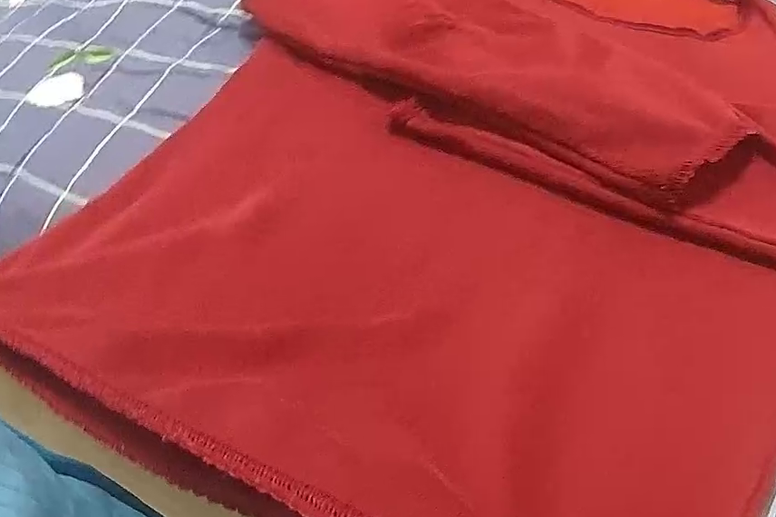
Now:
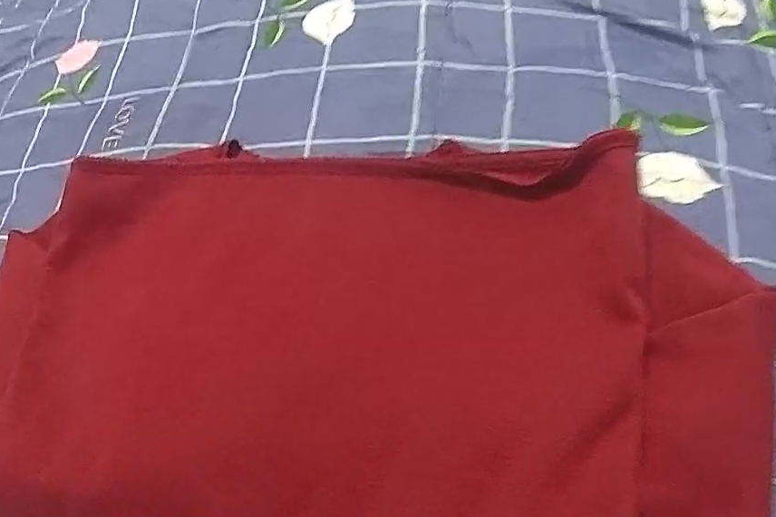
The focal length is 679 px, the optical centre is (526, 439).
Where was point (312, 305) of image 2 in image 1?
[617, 30]
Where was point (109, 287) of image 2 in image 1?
out of view
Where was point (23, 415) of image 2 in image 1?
[319, 9]
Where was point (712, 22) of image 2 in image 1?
out of view
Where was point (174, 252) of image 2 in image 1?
out of view
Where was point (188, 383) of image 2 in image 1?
[489, 38]
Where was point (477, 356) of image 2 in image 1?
[746, 99]
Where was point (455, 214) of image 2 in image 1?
[743, 28]
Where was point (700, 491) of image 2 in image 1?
out of view
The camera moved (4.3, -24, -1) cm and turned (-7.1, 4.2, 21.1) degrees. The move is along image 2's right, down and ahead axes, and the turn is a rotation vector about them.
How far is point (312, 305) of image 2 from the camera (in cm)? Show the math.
Same point in image 1: (617, 30)
Lens distortion: too large to triangulate
Depth ~ 36.0 cm
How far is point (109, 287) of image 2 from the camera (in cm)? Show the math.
Same point in image 1: out of view, so can't triangulate
Depth ~ 36.9 cm
